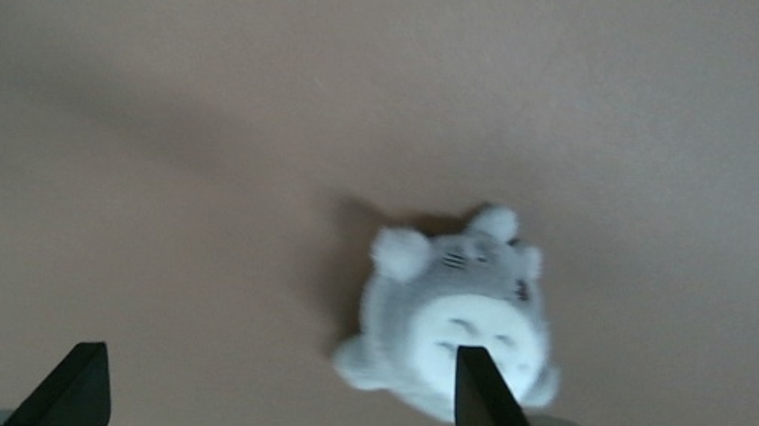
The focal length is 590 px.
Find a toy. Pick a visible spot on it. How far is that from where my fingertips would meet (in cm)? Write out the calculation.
Where the fingertips would meet: pixel (282, 378), depth ≈ 16.4 cm
Toy: pixel (451, 310), depth ≈ 25.9 cm
Ahead = object depth − fingertip depth = 25.9 − 16.4 = 9.5 cm
Right of the fingertips ≈ 6.9 cm
Down from the fingertips ≈ 0.6 cm
Straight-line distance = √(ahead² + right² + down²) = √(9.5² + 6.9² + 0.6²) = 11.8 cm
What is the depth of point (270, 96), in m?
0.29
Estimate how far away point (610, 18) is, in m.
0.29
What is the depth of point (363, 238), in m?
0.31
